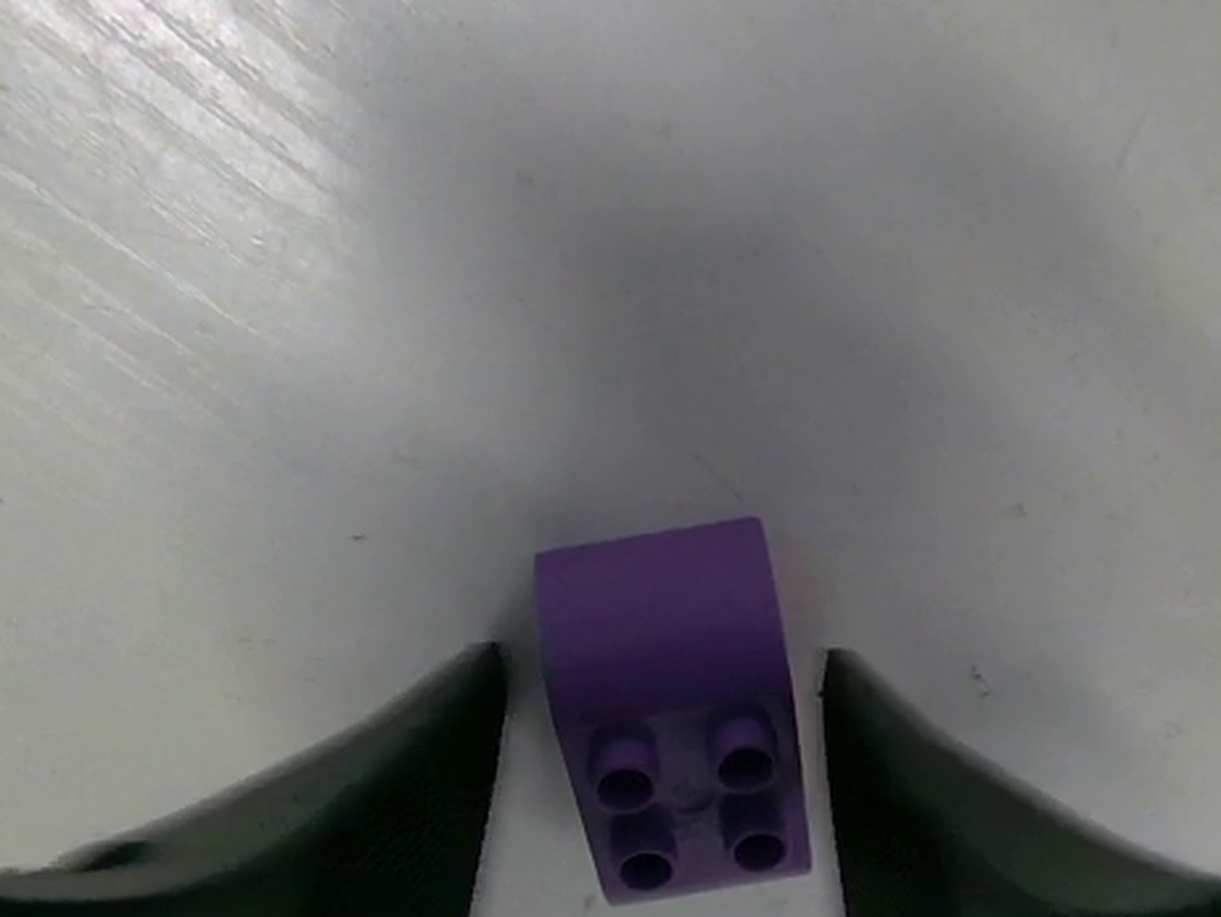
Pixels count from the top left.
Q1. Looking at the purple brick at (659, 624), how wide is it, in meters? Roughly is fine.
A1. 0.03 m

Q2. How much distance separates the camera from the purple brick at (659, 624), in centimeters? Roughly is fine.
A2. 13 cm

